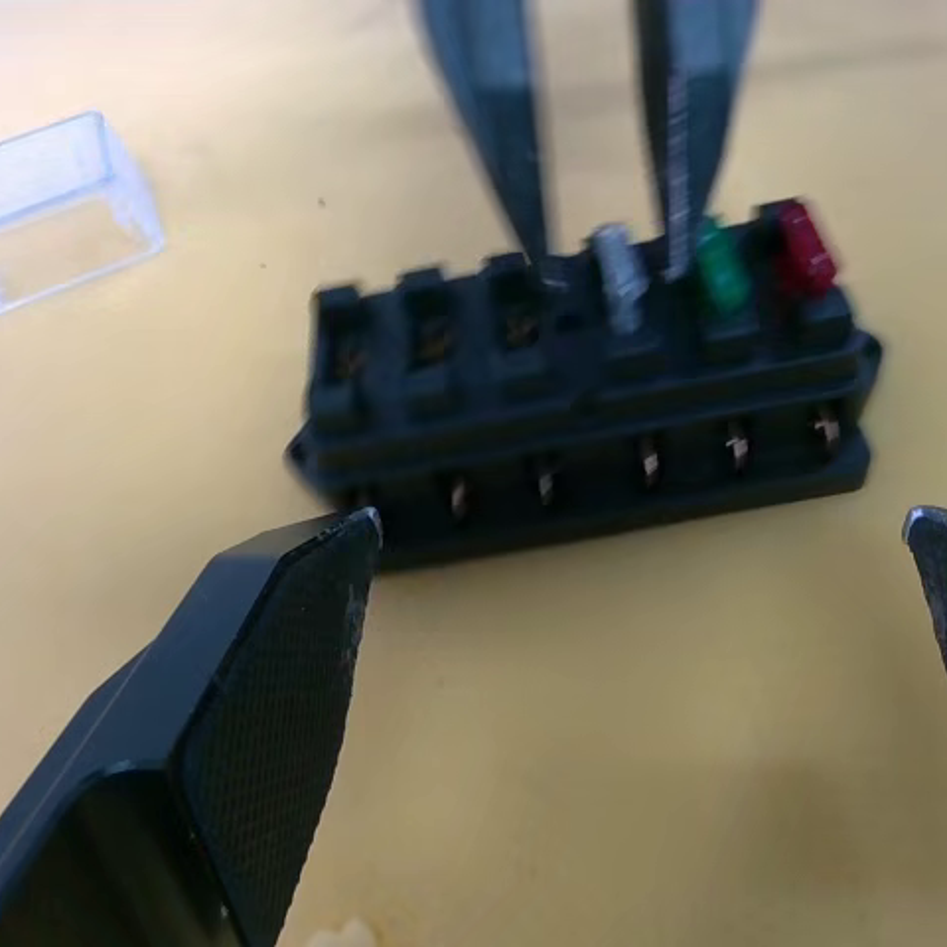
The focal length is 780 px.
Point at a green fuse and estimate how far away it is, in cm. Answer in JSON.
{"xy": [725, 281], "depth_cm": 11.9}
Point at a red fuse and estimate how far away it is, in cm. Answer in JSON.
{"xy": [803, 267], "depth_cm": 11.8}
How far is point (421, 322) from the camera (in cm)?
13.2
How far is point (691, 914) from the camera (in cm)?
9.6
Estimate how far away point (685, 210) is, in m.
0.113
